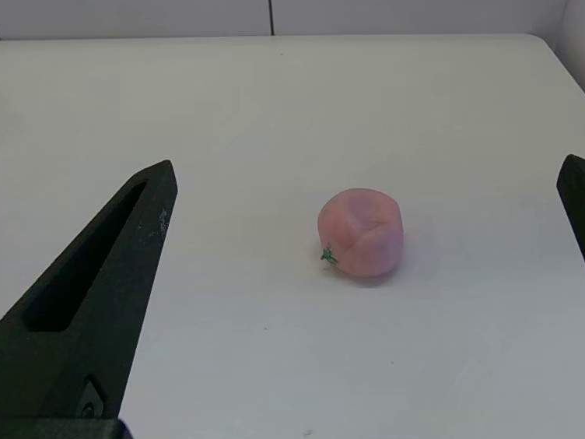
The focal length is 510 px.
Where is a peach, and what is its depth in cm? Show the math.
Position in the image: (359, 214)
Endpoints: (360, 188), (360, 277)
Size in pixels = 277 - 188 = 89 px
Real size: about 6.9 cm
Depth = focal length * real size / size in pixels = 510 * 6.9 / 89 = 39.5 cm
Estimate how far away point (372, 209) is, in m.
0.379
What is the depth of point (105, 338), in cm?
8.5
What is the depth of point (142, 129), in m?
0.554
